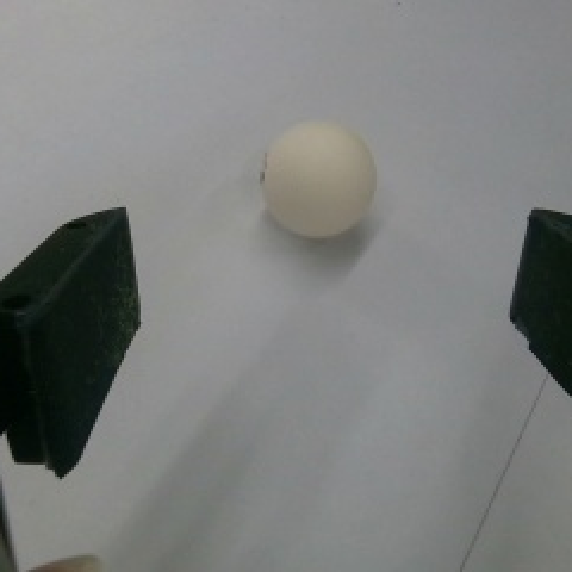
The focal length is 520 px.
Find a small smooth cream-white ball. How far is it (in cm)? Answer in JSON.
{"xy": [320, 172], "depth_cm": 16.0}
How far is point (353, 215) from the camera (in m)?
0.171
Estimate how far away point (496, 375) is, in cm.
16.7
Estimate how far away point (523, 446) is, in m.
0.154
